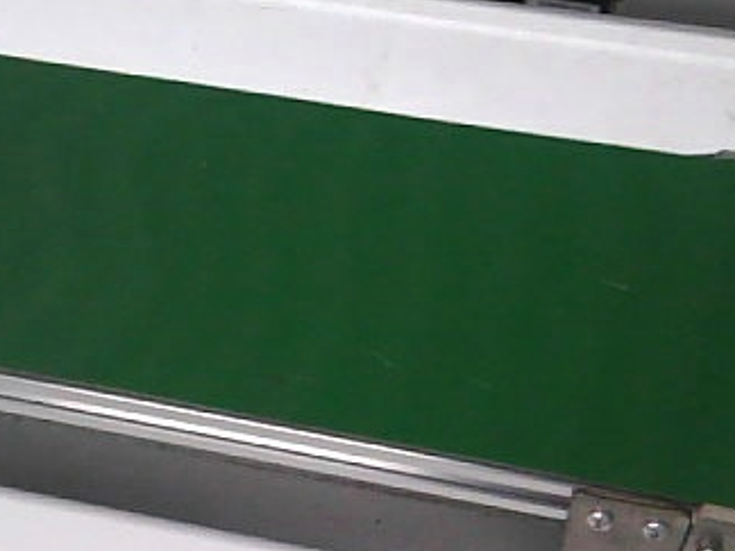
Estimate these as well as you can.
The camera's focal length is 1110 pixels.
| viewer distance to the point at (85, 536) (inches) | 14.9 |
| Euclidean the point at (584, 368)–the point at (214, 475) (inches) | 4.8 |
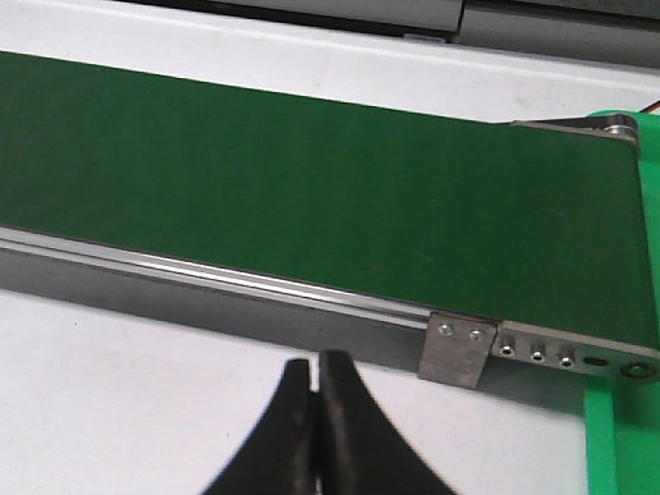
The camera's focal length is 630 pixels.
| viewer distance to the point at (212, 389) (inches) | 14.3 |
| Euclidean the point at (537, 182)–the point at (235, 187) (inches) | 6.9 |
